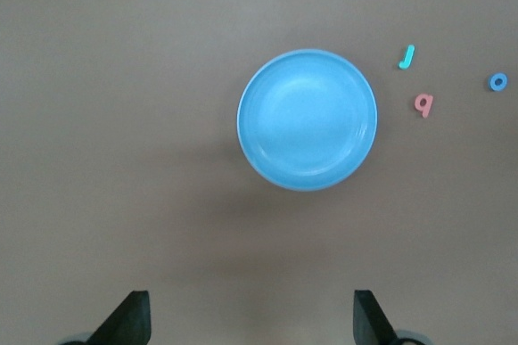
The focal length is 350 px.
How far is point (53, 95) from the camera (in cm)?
48.5
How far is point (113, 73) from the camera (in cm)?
48.0
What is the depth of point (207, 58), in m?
0.480
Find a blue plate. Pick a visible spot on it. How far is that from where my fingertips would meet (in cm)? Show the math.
Where the fingertips would meet: at (253, 297), depth ≈ 16.4 cm
Blue plate: at (306, 122), depth ≈ 50.6 cm
Ahead = object depth − fingertip depth = 50.6 − 16.4 = 34.2 cm
Right of the fingertips ≈ 5.6 cm
Down from the fingertips ≈ -12.7 cm
Total distance = √(ahead² + right² + down²) = √(34.2² + 5.6² + (-12.7)²) = 36.9 cm
